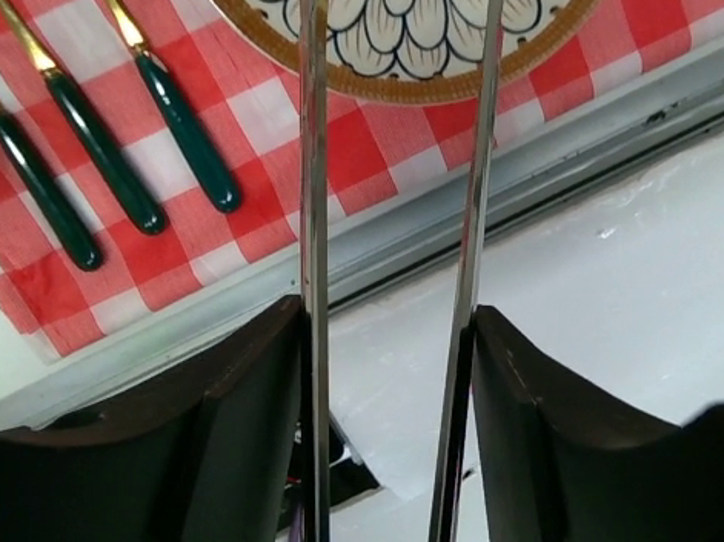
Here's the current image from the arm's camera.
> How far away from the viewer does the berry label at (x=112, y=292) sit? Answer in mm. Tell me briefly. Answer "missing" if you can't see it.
missing
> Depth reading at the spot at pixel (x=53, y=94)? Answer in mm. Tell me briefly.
Estimated at 274 mm.
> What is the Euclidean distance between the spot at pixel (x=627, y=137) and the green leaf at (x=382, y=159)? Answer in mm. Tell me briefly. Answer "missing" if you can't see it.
missing
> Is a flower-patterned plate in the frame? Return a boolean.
True
